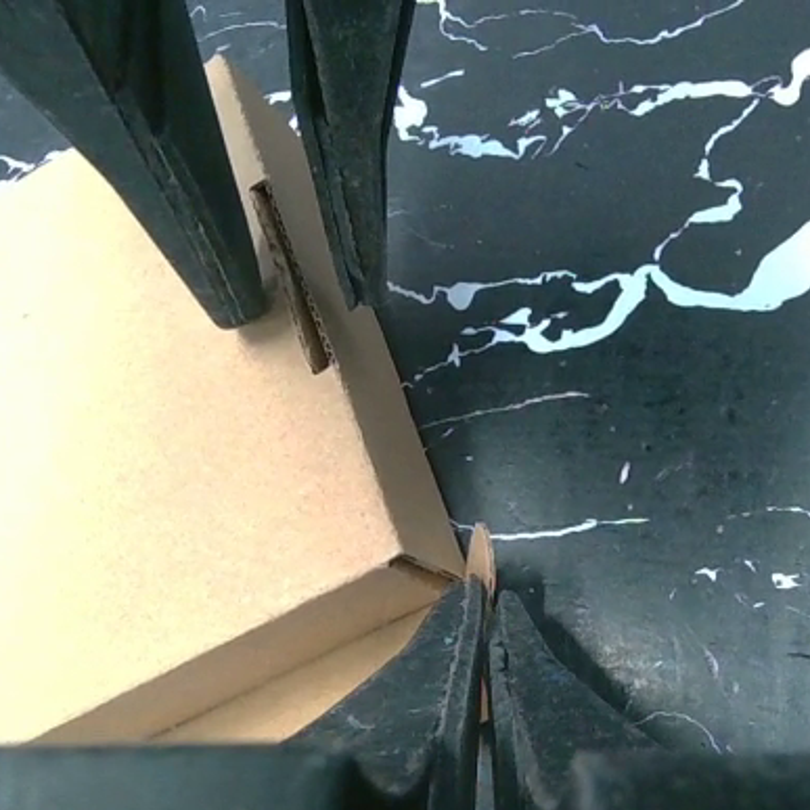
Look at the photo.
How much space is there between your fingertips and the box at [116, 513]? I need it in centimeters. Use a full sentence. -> The Euclidean distance from the gripper fingertips to the box at [116, 513] is 7.3cm.
